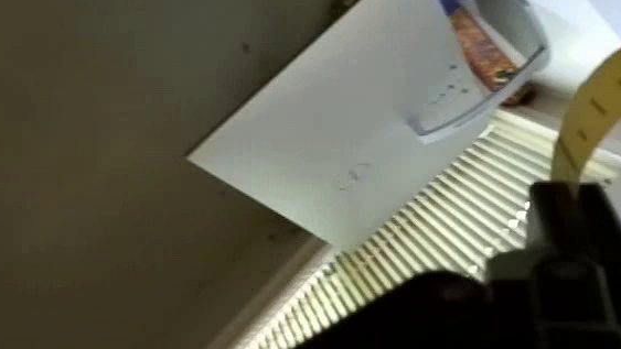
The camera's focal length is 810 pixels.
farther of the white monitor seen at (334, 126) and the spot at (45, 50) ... The spot at (45, 50)
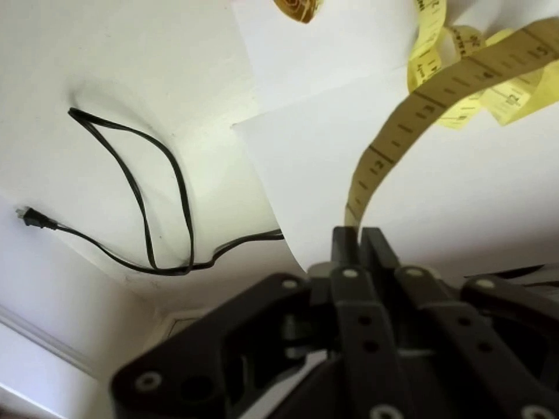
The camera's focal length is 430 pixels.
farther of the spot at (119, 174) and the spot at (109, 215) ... The spot at (109, 215)
